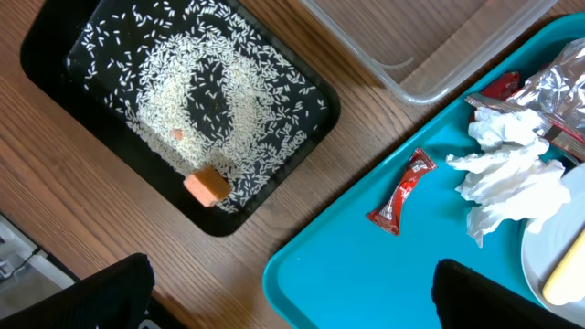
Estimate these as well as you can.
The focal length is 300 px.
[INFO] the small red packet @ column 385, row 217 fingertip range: 217 mm
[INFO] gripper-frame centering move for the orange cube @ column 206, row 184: 85 mm left, then 72 mm down
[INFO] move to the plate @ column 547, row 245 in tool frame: 250 mm right, then 126 mm down, then 155 mm forward
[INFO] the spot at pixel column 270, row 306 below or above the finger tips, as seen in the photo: below
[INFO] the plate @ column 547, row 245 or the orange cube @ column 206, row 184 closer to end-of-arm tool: the orange cube
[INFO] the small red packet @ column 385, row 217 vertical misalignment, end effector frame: 102 mm down
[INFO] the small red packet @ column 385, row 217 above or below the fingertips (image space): above
